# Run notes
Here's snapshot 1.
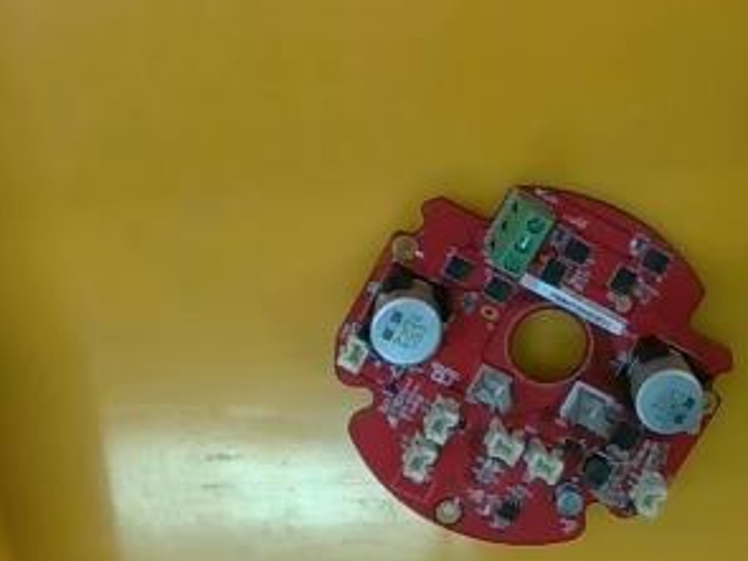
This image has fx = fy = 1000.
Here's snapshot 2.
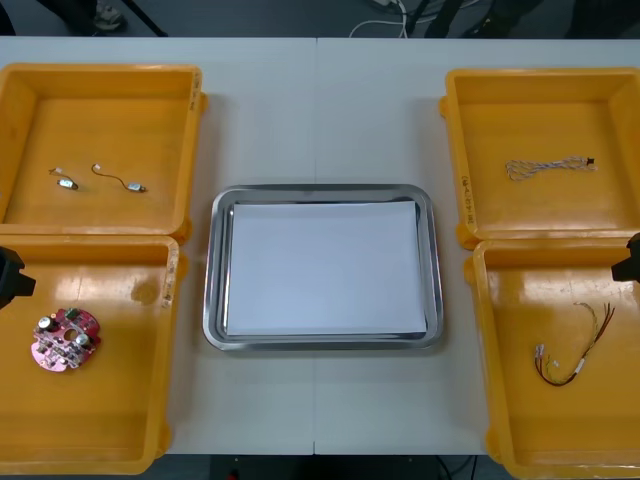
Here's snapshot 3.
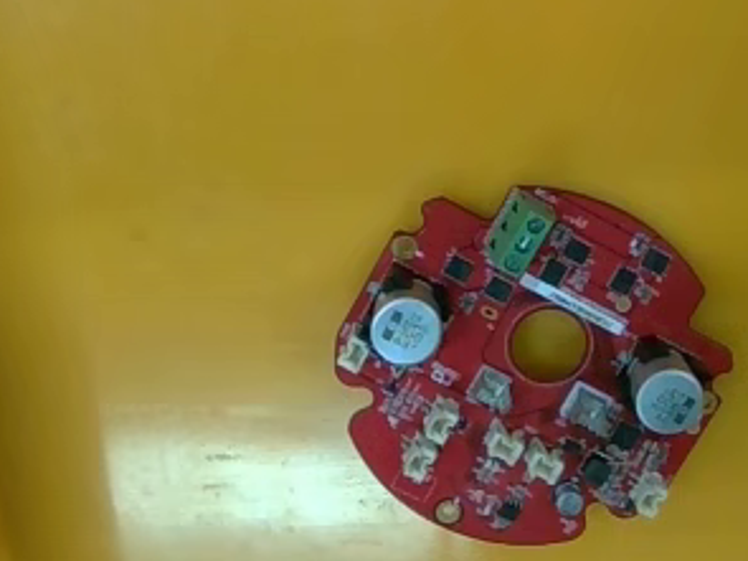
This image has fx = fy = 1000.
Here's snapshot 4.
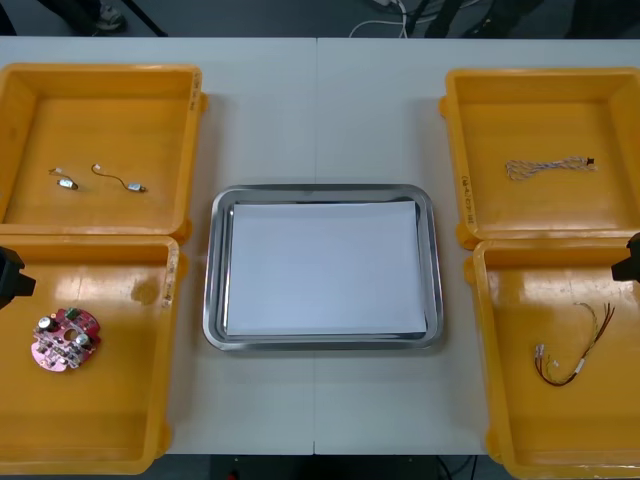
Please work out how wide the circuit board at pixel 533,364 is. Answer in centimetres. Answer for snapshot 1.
8.8 cm
